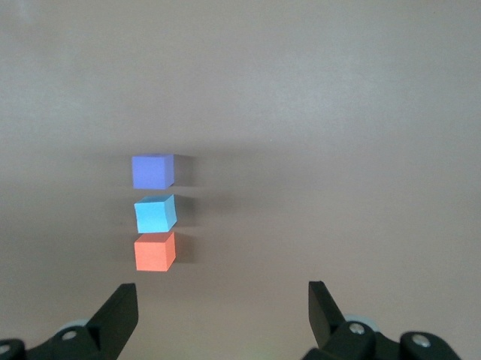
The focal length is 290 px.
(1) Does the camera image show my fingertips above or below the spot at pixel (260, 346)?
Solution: above
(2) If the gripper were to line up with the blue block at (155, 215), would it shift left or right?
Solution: left
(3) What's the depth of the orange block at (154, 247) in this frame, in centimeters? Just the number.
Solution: 56.1
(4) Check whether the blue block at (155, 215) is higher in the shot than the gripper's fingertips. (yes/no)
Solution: yes
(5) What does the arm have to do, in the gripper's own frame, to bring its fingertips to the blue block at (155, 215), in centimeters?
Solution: 14.7 to the left, 4.8 down and 37.6 forward
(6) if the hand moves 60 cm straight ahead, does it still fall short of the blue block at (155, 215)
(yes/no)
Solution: no
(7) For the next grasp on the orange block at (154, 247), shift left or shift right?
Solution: left
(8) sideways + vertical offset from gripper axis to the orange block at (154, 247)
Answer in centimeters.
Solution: 15.6 to the left and 11.4 down
